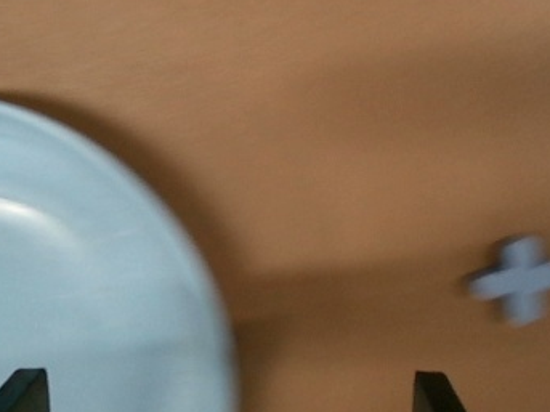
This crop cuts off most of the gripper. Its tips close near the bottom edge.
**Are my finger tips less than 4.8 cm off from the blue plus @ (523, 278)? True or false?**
false

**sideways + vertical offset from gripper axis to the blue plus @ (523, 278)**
right: 9.7 cm; up: 2.2 cm

